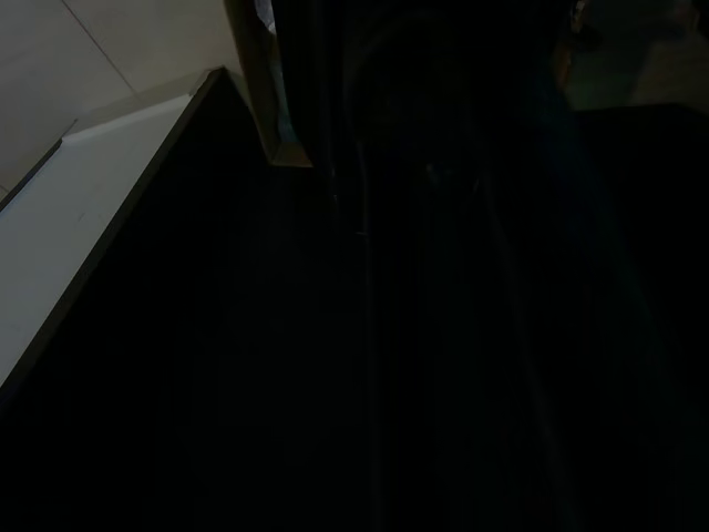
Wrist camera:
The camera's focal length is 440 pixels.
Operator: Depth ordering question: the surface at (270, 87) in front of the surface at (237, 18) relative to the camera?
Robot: no
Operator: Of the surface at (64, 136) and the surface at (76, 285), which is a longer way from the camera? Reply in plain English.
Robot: It would be the surface at (64, 136).
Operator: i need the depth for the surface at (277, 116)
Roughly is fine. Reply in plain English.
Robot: About 67 centimetres.
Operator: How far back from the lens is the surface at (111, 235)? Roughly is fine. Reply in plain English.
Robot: About 47 centimetres from the camera.
